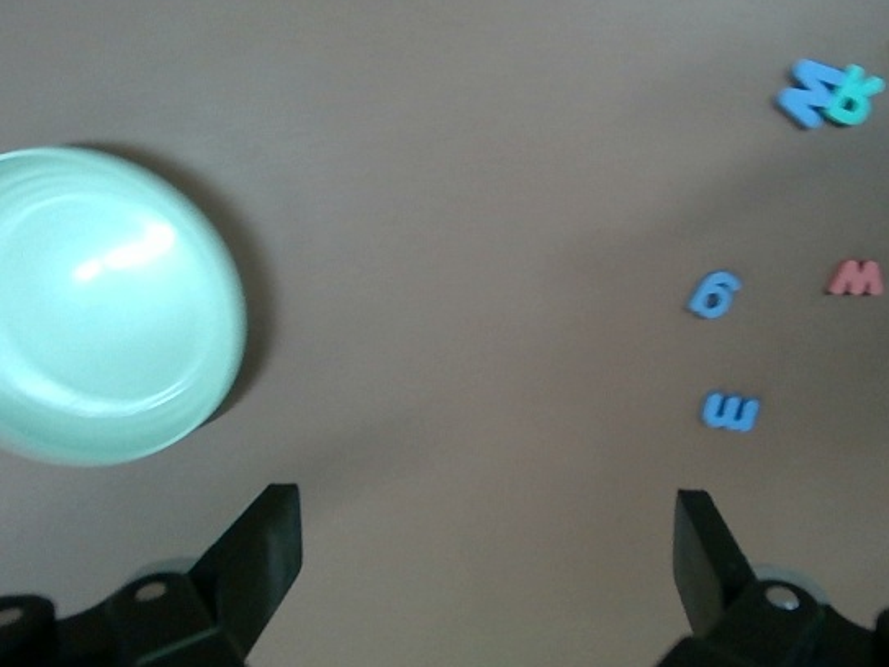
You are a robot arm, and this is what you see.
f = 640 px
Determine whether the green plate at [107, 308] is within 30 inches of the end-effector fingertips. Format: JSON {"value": true}
